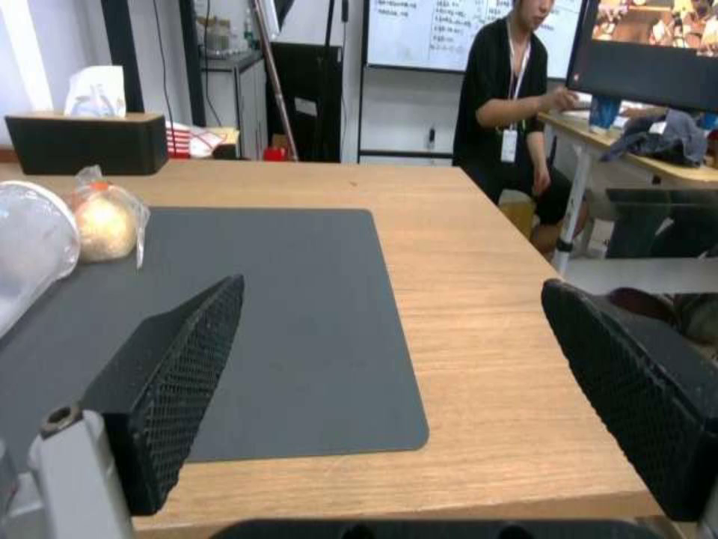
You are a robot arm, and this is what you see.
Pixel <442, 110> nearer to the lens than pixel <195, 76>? No.
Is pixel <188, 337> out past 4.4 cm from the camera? Yes.
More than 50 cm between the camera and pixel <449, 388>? No.
